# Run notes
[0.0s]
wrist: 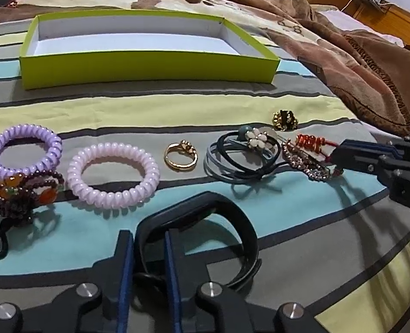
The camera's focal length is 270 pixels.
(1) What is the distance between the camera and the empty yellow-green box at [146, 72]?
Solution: 23.7 cm
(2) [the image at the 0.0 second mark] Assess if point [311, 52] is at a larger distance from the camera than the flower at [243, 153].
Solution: yes
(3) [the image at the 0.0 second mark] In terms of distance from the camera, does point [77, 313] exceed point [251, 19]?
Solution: no
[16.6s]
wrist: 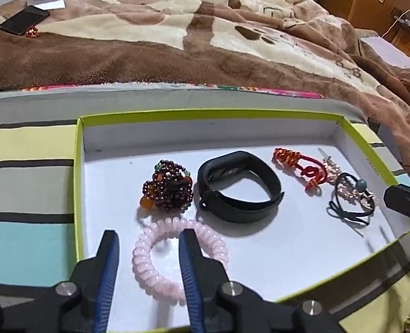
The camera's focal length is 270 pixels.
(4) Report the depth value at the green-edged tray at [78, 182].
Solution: 14.2 cm
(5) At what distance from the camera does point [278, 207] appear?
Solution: 20.1 cm
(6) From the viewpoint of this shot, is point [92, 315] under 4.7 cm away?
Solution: no
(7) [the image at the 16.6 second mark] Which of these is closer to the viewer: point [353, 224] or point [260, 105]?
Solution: point [353, 224]
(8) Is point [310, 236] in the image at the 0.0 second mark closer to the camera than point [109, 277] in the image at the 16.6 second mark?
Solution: no
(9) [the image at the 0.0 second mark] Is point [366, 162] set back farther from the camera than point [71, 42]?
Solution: no
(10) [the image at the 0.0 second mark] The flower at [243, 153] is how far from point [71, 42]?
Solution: 24.8 cm
